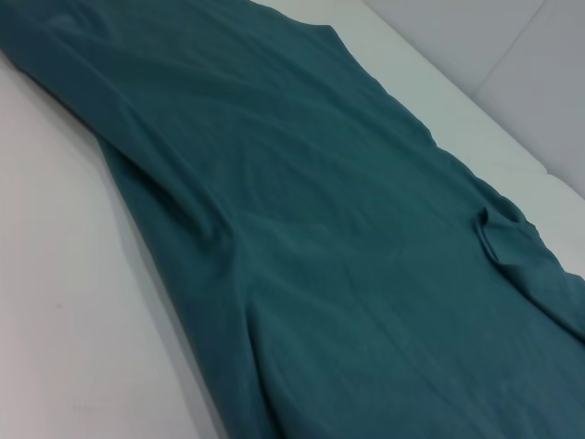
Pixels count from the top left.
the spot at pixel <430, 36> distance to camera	108.0 centimetres
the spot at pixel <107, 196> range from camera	30.4 centimetres
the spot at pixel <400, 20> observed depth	112.5 centimetres
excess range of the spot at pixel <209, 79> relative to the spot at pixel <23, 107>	15.1 centimetres
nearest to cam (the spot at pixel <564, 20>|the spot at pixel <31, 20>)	the spot at pixel <31, 20>
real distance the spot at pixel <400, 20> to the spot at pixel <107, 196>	95.6 centimetres
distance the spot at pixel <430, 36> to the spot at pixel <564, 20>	24.3 centimetres
